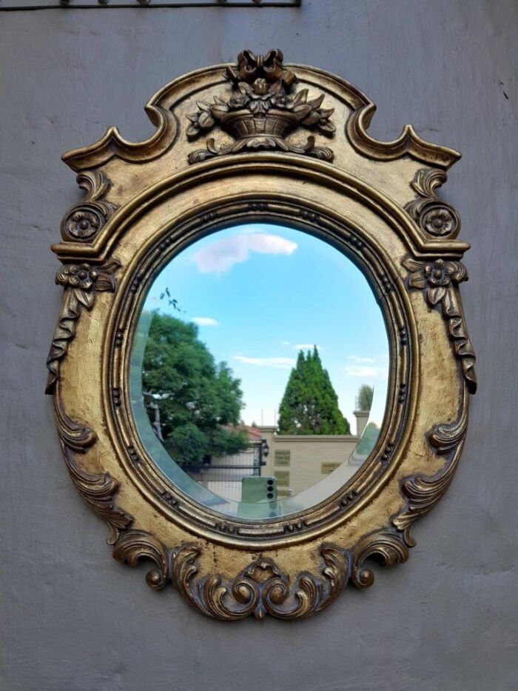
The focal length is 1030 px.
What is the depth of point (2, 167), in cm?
134.3
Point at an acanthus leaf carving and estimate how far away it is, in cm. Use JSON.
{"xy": [436, 482], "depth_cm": 122.2}
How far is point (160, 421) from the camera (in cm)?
126.6
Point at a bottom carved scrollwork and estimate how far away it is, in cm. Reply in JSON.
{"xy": [262, 572], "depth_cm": 121.4}
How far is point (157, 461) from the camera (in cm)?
125.2
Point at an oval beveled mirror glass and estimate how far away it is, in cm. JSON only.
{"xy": [259, 370], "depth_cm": 128.2}
